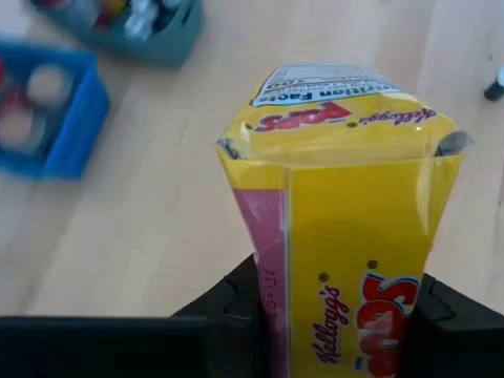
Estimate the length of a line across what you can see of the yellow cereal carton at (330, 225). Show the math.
Actual size ≈ 3.4 cm
Edges: (236, 197), (426, 255)
Size in the image = sqrt((426 - 236)^2 + (255 - 197)^2) = 199 px
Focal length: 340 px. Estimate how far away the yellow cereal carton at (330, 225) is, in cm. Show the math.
Distance = focal length * actual size / size in the image = 340 * 3.4 / 199 = 5.8 cm
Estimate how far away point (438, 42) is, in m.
0.34
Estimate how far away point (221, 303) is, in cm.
6.4
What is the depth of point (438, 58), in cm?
33.8
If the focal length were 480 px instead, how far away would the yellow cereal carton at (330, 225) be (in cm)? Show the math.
Distance = focal length * actual size / size in the image = 480 * 3.4 / 199 = 8.2 cm
